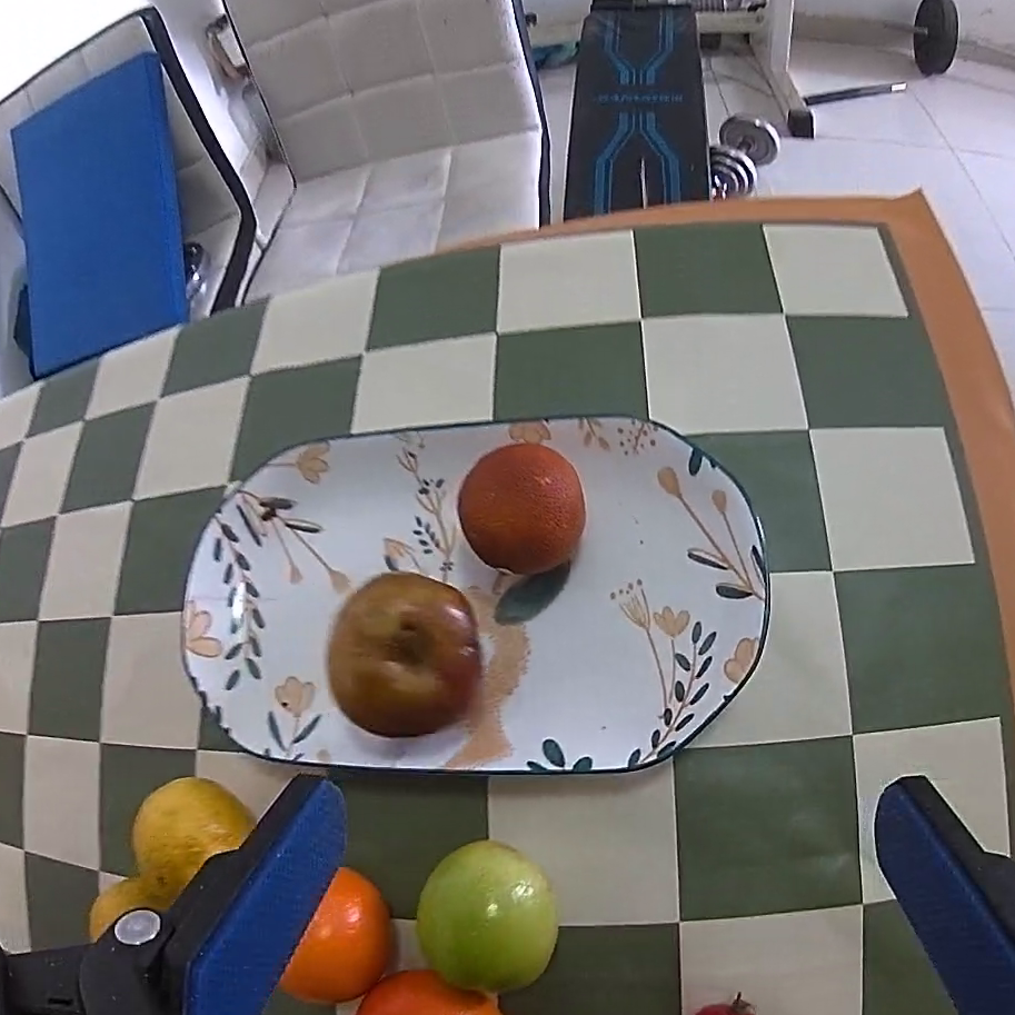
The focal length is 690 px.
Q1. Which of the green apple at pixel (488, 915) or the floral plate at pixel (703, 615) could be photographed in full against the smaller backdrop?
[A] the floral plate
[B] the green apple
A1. B

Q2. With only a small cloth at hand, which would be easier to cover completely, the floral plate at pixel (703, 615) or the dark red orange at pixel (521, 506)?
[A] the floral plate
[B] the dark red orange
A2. B

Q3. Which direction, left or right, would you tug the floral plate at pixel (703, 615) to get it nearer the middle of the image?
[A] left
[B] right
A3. A

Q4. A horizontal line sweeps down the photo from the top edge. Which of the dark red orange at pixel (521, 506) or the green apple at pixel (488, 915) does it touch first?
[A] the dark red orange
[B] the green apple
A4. A

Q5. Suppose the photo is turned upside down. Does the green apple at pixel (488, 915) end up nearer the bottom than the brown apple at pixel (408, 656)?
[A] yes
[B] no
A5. B

